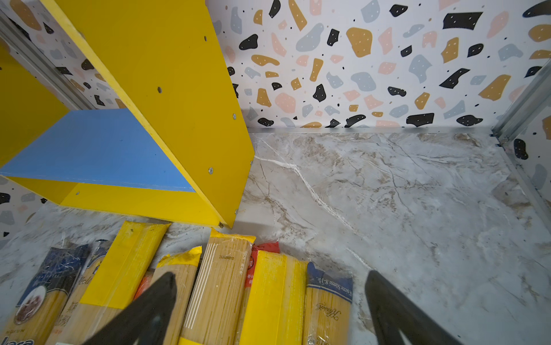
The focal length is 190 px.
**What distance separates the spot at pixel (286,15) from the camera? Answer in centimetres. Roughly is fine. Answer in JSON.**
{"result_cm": 38}

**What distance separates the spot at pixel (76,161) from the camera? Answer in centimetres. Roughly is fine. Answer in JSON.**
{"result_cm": 39}

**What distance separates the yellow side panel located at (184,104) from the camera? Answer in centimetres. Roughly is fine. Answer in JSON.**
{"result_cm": 25}

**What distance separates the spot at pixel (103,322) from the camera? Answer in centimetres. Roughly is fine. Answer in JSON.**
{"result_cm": 31}

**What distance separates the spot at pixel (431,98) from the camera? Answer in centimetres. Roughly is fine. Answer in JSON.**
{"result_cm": 43}

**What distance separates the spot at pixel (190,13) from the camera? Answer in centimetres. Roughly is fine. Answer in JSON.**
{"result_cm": 25}

